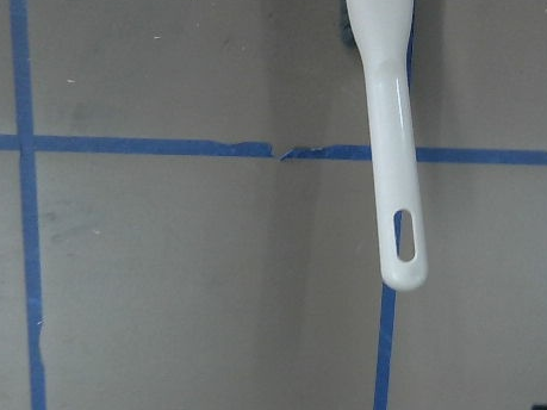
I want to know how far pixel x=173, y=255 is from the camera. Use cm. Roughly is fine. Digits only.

36

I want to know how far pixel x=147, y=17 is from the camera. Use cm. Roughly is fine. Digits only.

34

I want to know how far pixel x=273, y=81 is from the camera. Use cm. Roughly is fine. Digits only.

34

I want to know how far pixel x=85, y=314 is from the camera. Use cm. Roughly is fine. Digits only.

37

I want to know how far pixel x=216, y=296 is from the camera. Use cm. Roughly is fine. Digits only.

37

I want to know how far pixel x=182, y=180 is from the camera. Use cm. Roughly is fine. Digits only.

35

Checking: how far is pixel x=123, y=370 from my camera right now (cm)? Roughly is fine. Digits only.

37

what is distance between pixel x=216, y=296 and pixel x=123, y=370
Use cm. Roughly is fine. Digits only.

8

